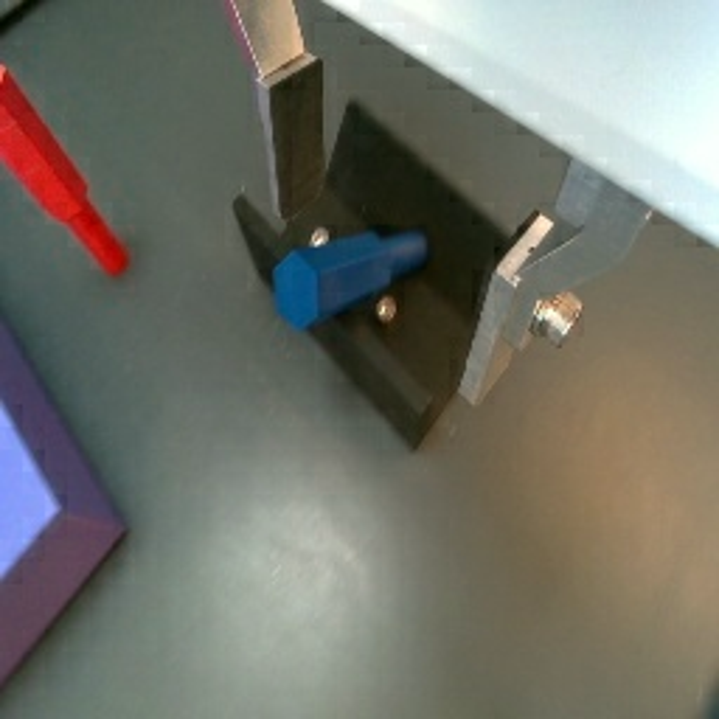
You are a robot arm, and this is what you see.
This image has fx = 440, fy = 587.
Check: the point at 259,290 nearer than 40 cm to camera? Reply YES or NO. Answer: YES.
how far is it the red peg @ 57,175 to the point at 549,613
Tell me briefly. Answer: Estimated: 27.4 cm.
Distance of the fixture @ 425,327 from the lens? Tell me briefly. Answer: Approximately 23.5 cm.
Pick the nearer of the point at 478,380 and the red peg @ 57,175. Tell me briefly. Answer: The point at 478,380.
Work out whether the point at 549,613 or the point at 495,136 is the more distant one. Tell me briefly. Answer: I'd go with the point at 495,136.
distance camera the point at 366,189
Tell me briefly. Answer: The point at 366,189 sits about 25.0 cm away.
